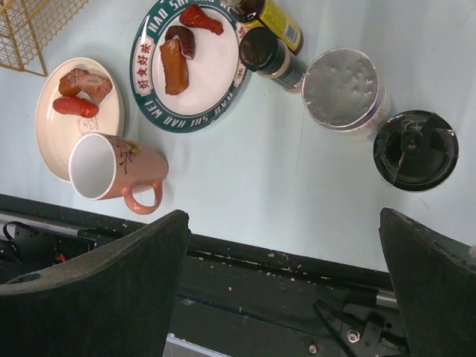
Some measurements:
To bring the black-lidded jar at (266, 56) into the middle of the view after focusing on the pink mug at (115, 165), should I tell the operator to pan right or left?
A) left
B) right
B
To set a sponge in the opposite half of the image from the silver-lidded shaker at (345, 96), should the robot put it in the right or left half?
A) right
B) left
B
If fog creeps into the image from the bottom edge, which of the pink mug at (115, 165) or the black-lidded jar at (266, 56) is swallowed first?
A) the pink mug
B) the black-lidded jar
A
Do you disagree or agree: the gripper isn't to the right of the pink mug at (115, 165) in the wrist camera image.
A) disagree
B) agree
A
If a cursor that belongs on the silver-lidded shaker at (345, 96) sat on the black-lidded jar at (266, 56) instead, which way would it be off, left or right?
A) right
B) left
B
